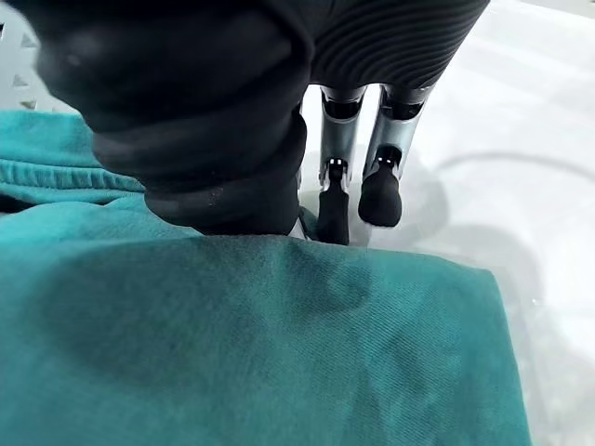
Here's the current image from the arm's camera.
* **camera-to-teal clothes at (232, 354) distance:** 2.5 in
* **the point at (147, 382) observed depth:** 2.2 in
* **range to the point at (274, 47):** 1.9 in
